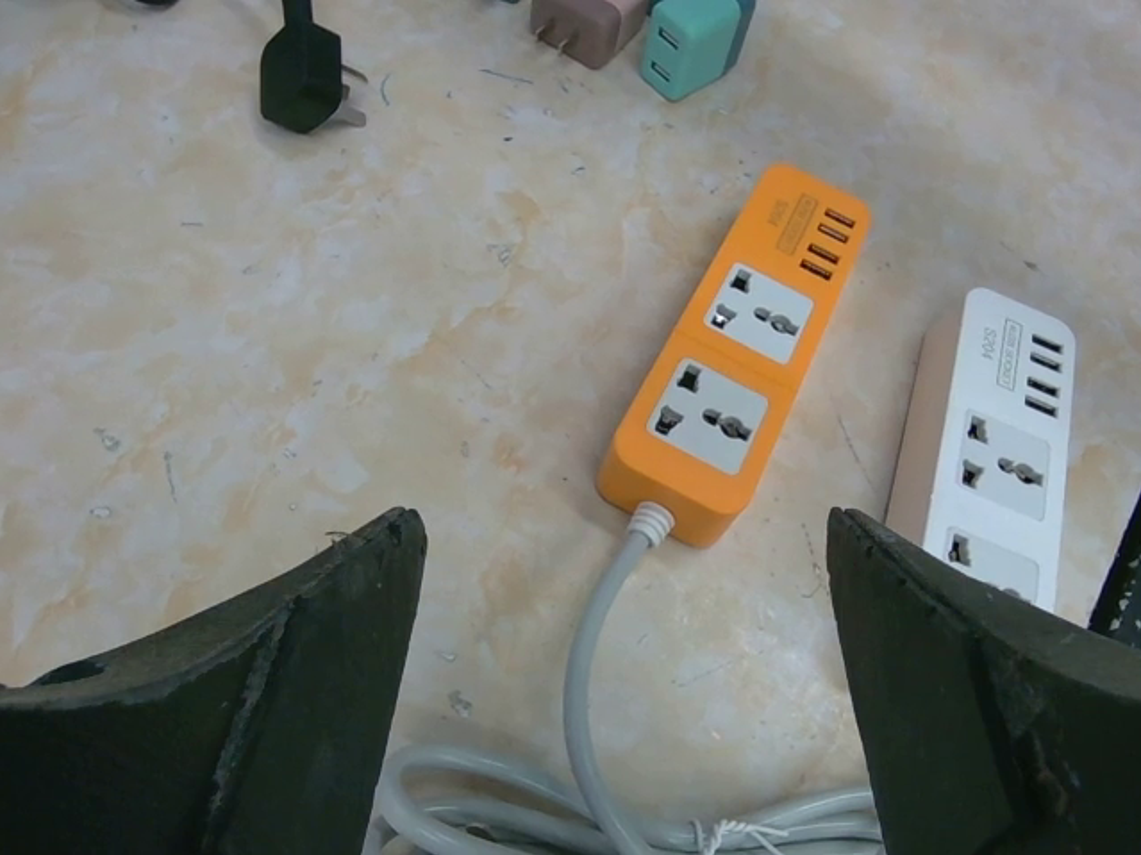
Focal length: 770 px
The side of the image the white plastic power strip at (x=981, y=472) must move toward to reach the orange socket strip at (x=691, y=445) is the left.
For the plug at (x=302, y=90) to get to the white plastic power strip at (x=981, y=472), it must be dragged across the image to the right.
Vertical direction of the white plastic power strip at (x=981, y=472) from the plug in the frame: down
